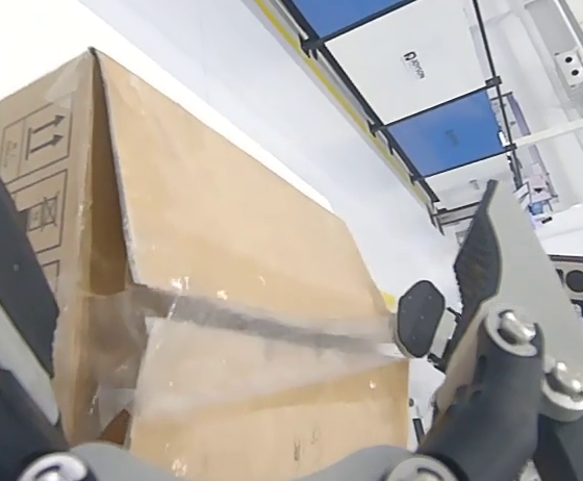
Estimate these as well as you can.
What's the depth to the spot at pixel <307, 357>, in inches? 11.1 inches
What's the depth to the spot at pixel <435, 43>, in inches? 137.6 inches
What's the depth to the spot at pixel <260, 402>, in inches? 9.4 inches
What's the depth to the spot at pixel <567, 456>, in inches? 3.2 inches
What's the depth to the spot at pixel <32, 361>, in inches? 3.3 inches
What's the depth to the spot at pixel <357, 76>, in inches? 146.1 inches
